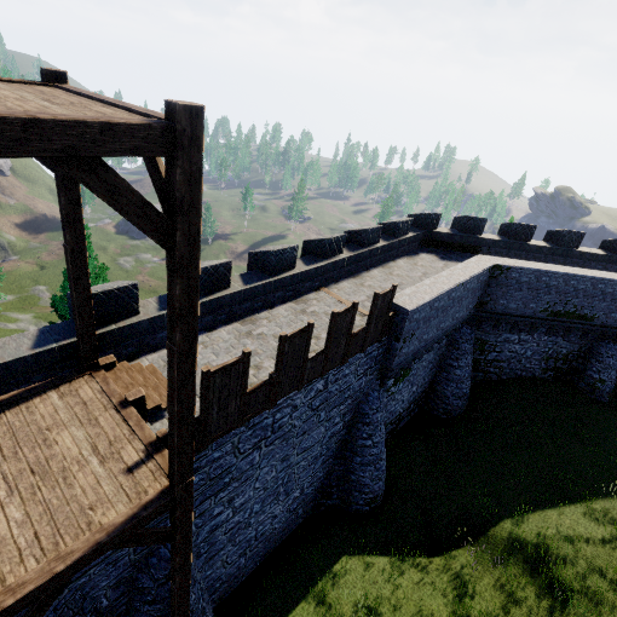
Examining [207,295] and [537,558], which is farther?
[537,558]

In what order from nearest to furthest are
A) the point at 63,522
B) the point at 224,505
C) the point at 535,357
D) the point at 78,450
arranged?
the point at 63,522 < the point at 78,450 < the point at 224,505 < the point at 535,357

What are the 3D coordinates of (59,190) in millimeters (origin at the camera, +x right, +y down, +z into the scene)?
(-4432, -2113, 6727)

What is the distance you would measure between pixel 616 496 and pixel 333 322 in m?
15.4

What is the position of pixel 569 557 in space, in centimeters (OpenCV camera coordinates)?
(915, 868, 1427)

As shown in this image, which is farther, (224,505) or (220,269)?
(220,269)

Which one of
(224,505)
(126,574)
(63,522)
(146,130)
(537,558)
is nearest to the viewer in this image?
(146,130)

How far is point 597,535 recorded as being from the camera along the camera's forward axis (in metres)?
14.9

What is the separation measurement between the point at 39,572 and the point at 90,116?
5.94 meters

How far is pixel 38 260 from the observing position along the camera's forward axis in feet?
229

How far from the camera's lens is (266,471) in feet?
37.9

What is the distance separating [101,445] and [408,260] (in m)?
16.4

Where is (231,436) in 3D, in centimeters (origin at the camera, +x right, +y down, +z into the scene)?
(-182, 301, 935)

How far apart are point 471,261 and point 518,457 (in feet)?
30.3

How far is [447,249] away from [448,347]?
5.81 m

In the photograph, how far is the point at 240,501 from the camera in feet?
36.7

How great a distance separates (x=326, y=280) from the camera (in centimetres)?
1592

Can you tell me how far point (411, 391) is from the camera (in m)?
19.5

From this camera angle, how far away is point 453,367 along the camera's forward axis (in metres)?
20.7

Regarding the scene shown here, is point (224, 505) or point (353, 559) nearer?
point (224, 505)

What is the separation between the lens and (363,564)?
569 inches

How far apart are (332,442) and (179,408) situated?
9.81 m

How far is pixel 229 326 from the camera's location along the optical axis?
12445 millimetres
